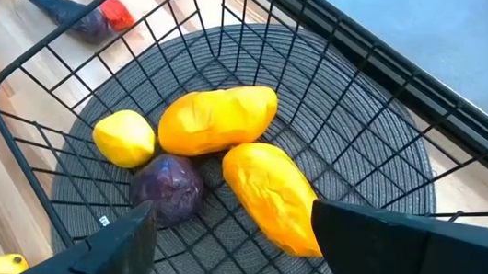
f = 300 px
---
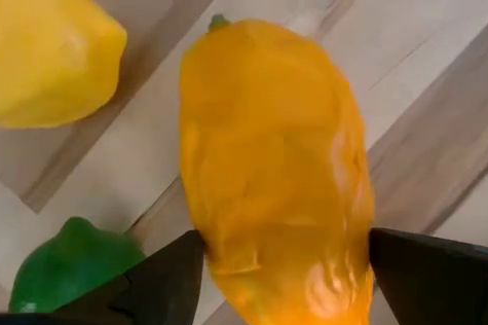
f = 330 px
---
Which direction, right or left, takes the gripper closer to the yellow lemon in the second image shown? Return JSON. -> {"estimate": "left"}
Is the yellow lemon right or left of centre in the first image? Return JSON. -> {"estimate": "left"}
